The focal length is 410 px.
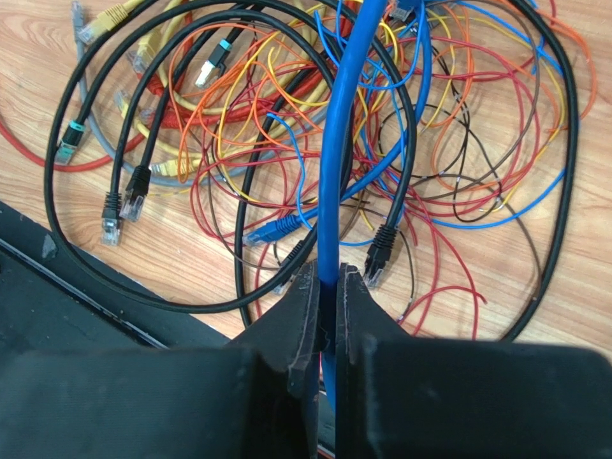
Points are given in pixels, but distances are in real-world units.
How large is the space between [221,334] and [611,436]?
0.301 m

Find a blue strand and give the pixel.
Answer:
(338, 144)

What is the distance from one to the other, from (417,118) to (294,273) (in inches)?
5.16

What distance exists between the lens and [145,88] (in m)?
0.355

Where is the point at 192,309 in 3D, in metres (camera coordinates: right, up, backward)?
(-0.083, -0.059, -0.307)

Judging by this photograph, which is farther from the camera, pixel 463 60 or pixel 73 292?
pixel 73 292

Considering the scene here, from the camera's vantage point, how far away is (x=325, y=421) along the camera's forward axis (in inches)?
10.86

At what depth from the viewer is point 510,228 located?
0.830 feet

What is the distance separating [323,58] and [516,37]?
0.132 metres

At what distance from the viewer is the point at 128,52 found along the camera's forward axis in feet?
1.163

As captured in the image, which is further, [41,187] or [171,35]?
[41,187]

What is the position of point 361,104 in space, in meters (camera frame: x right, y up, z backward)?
(0.040, 0.088, -0.290)

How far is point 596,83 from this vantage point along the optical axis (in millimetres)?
249

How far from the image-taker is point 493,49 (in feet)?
0.897

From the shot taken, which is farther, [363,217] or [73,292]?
[73,292]

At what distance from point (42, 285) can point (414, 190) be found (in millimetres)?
326

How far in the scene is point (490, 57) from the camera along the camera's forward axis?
27.3 cm

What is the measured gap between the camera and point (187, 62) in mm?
334
